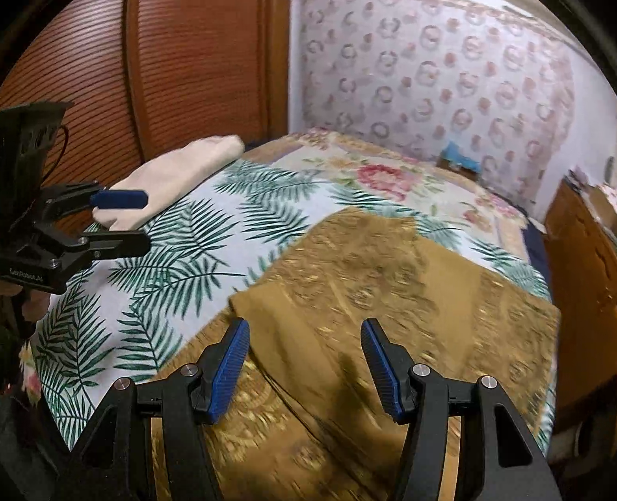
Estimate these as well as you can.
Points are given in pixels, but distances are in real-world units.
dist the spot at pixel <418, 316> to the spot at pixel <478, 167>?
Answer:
approx. 1805 mm
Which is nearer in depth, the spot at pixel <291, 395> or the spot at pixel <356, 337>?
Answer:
the spot at pixel <291, 395>
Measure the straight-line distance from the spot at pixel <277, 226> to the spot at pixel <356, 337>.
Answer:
approx. 149 mm
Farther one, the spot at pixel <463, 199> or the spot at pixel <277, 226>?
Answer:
the spot at pixel <463, 199>
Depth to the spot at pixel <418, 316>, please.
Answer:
approx. 171 mm
